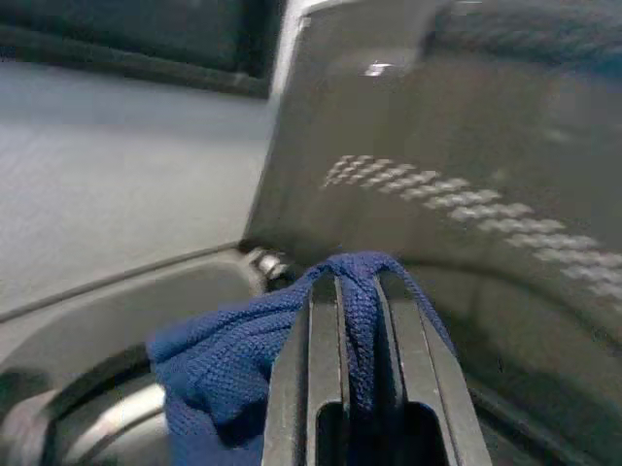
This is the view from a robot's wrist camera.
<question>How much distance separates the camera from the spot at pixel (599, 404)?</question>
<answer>about 25.6 cm</answer>
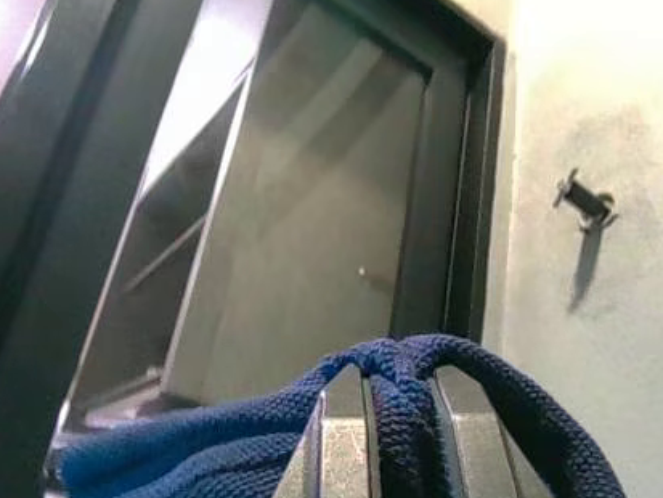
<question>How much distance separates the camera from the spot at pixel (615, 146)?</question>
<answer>about 83.5 cm</answer>
